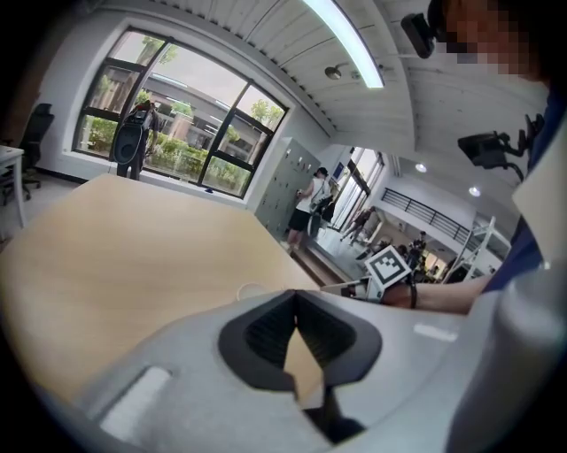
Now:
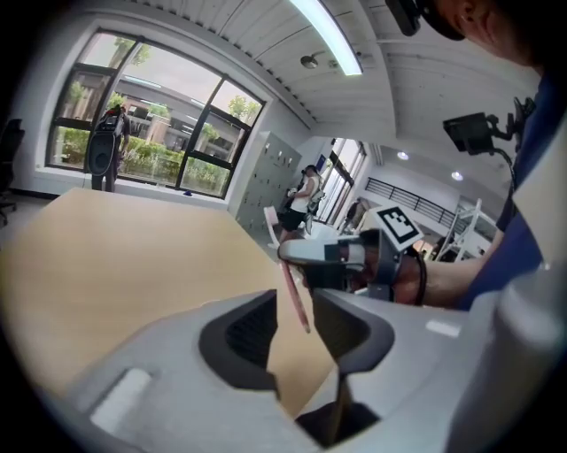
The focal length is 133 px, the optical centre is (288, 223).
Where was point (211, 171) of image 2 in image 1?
[231, 171]
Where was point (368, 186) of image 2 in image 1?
[384, 196]
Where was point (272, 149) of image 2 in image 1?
[293, 155]
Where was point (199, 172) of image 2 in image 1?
[220, 171]
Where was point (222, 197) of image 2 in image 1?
[241, 197]
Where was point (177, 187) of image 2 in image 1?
[199, 183]
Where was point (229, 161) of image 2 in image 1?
[250, 163]
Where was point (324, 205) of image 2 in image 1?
[339, 213]
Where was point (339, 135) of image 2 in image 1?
[358, 145]
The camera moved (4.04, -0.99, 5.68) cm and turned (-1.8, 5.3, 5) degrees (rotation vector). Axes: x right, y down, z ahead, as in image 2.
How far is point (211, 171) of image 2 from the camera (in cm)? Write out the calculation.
Same point in image 1: (231, 171)
Lens distortion: too large to triangulate
Depth by eye ≈ 214.4 cm
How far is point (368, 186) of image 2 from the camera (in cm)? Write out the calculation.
Same point in image 1: (384, 196)
Lens distortion: too large to triangulate
Depth by eye ≈ 652.3 cm
